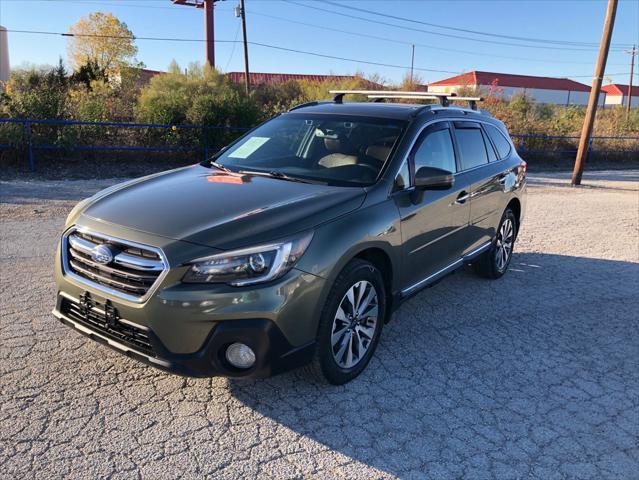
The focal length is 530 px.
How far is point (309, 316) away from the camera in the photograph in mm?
3061

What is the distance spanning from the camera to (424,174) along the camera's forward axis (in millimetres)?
3918

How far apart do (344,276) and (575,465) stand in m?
1.64

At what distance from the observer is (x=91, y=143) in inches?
513

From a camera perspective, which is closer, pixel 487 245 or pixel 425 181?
pixel 425 181

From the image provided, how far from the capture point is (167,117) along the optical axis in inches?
539

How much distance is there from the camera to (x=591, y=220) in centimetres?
974

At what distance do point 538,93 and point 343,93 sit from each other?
8393 centimetres

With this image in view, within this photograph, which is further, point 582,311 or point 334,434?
point 582,311

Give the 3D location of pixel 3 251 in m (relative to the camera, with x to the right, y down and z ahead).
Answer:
(-3.58, 0.13, 6.01)

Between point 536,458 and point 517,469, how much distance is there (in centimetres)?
17

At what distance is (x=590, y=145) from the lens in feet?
68.0

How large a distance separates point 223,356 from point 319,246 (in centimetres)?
83

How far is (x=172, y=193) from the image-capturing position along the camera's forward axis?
363cm

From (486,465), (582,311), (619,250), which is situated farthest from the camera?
(619,250)

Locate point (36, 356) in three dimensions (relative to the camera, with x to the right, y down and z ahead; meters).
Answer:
(-1.96, 0.81, 3.68)

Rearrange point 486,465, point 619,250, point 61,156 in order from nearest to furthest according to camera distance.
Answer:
1. point 486,465
2. point 619,250
3. point 61,156

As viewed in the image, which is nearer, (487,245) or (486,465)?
(486,465)

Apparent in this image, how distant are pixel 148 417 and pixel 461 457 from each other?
1784mm

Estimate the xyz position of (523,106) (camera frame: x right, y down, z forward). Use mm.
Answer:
(9833, -6435, 25594)

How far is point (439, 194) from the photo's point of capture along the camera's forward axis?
14.2 feet

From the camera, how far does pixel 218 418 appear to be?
3117 millimetres

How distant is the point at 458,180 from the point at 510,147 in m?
1.89
